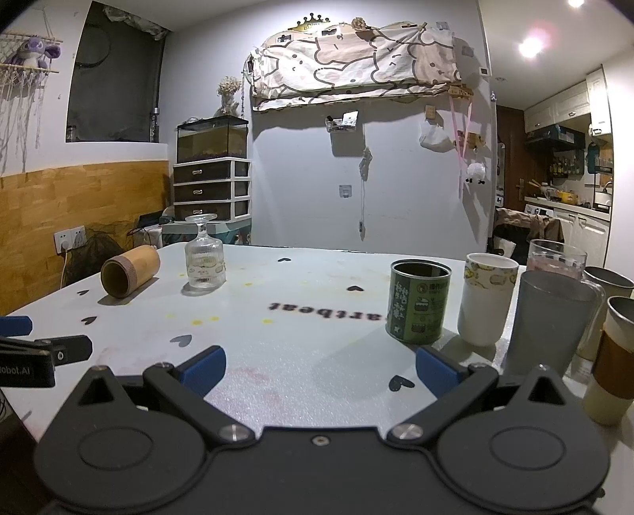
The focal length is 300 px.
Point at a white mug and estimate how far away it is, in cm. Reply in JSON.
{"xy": [487, 303], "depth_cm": 27.7}
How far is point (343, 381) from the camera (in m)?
0.260
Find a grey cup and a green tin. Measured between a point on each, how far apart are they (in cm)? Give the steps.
Grey cup: pixel (549, 321), depth: about 17.2 cm
Green tin: pixel (420, 301), depth: about 30.3 cm
Gap in the image plane: about 6.6 cm
Depth gap = 30.3 - 17.2 = 13.1 cm
Distance = sqrt(gap in the image plane^2 + depth gap^2) = sqrt(6.6^2 + 13.1^2) = 14.7 cm
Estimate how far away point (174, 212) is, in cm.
129.3
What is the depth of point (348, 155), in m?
1.197
